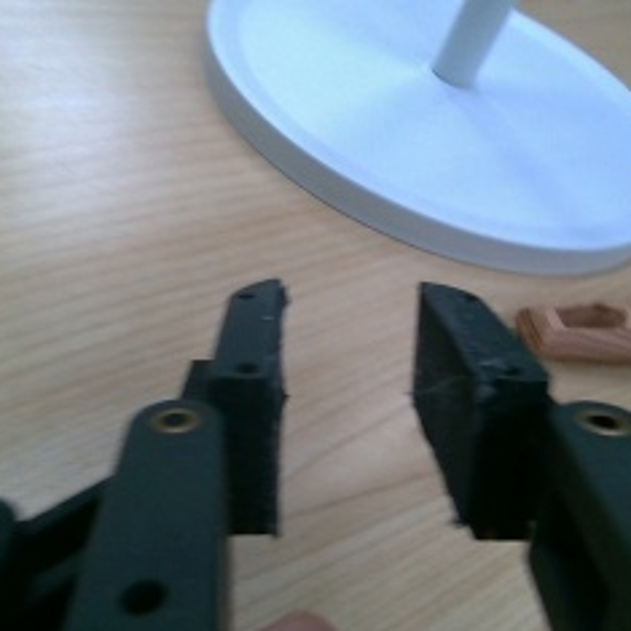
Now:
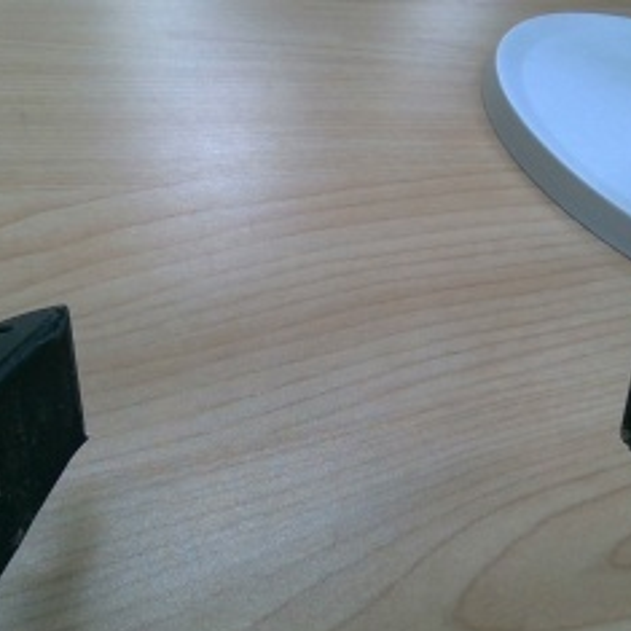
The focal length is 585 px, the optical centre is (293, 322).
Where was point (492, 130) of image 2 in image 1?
[205, 82]
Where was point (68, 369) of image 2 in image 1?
on the gripper
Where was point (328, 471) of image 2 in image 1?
out of view
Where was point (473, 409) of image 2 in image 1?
[113, 383]
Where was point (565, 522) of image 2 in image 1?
hidden
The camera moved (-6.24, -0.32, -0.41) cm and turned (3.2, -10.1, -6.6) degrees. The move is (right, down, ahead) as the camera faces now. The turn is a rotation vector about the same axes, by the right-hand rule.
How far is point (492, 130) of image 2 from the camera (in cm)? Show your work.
Match in image 1: (205, 82)
Lens distortion: small
With the camera's turn undone = (205, 82) rotated by (-3.2, 10.1, 6.6) degrees = (335, 118)
Parallax in x = 335 − 492 = -157 px
Pixels from centre = 335 − 293 = 42 px
Depth = (focal length × move right − pixels from centre × move ahead) ÷ parallax = (585 × (-6.24) − 42 × (-0.41)) ÷ (-157) = (-3650.4 − (-17.22)) ÷ (-157) = -3633.18 ÷ (-157) = 23.1 cm
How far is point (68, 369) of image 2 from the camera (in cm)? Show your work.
Match in image 1: it moves with the camera, so can't triangulate
Estimated depth ≈ 8.6 cm
